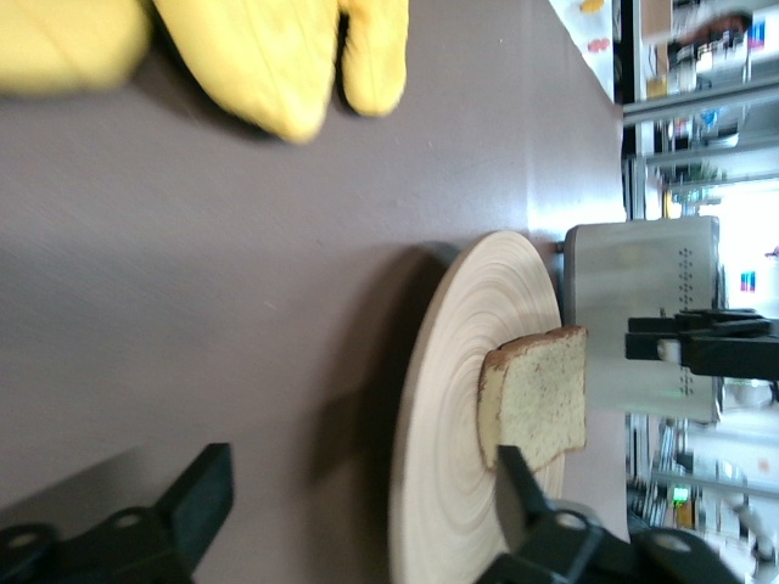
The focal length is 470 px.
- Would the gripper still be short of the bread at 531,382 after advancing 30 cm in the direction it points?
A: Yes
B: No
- B
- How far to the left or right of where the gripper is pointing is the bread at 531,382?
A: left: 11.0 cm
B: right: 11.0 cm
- B
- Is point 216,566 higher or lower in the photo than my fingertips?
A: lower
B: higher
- A
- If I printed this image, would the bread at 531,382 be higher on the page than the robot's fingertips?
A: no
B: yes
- B
